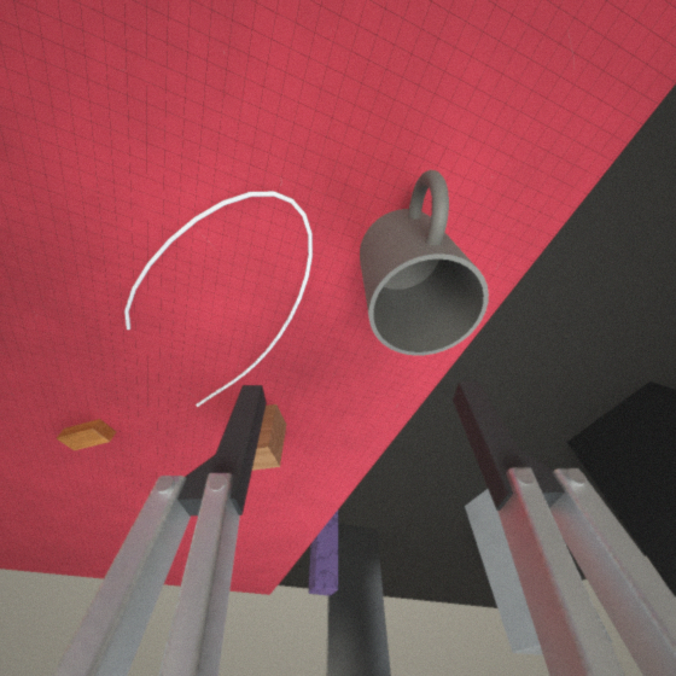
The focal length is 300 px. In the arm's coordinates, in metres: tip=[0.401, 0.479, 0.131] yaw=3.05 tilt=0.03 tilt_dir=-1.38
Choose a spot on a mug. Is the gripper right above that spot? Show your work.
Mug: pixel (421, 290)
Spot straight below the gripper: (346, 238)
Gap right in the image ≈ 0.070 m
Gap up in the image ≈ -0.044 m
Image right, in the arm's axes = (cos(yaw), sin(yaw)) = (cos(3.05), sin(3.05)) = (-0.996, 0.091)
Image up, in the arm's axes = (-sin(yaw), cos(yaw)) = (-0.091, -0.996)
Move = gap right × image right + gap up × image up = 0.070 × (-0.996, 0.091) + (-0.044) × (-0.091, -0.996) = (-0.066, 0.050) m
New position = tip + move = (0.401, 0.479) + (-0.066, 0.050) = (0.335, 0.529) m
Length of the move = √((-0.066)² + 0.050²) = 0.083 m
Lined up (within 0.02 m)? 0.083 ≥ 0.02, so no
